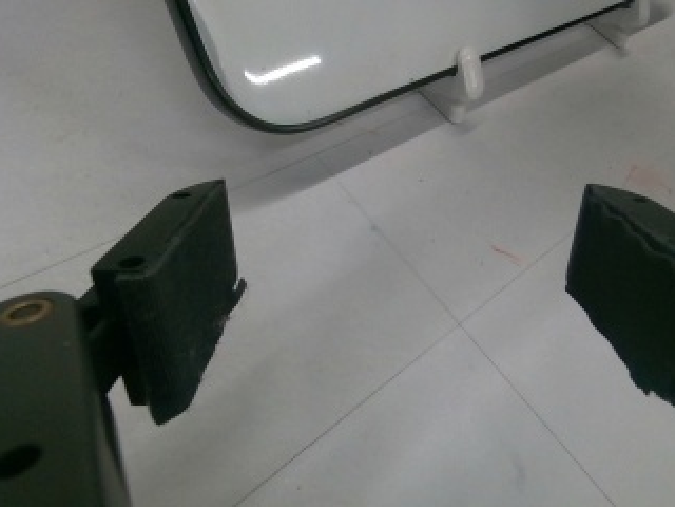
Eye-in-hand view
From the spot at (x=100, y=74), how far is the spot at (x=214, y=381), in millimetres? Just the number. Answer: 140
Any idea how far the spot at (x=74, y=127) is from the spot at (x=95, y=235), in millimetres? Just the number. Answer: 51
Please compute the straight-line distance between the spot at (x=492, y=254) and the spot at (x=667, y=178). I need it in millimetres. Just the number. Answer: 134
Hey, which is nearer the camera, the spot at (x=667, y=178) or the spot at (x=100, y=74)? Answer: spot at (x=100, y=74)
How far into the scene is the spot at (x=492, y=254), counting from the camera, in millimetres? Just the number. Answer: 187
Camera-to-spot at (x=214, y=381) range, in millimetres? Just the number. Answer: 144
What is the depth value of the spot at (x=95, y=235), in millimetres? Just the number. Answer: 161
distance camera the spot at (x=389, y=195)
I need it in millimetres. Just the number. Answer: 194
